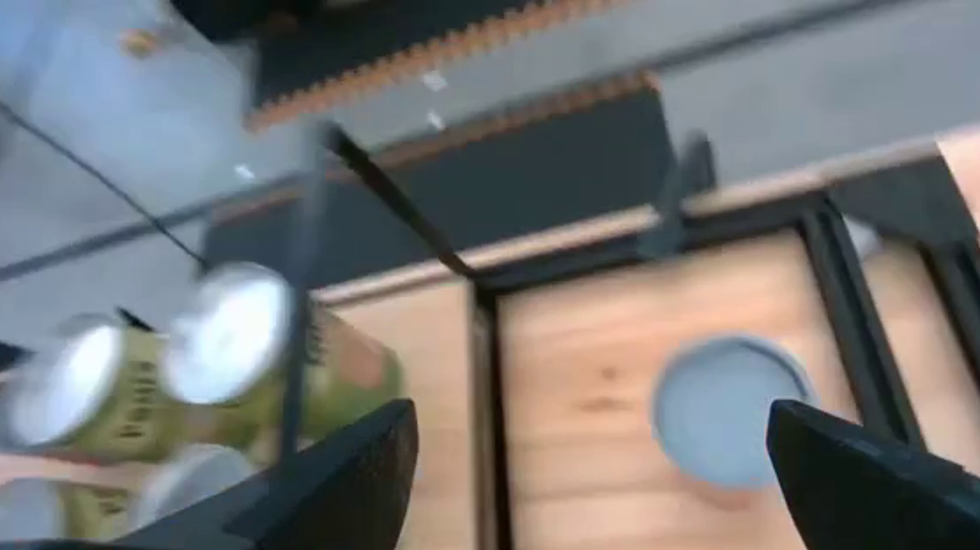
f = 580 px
The can @ [85, 405] - right of the hand or not? Answer yes or no. -> no
I'd like the distance from the camera to the can @ [85, 405]. -> 0.280 metres
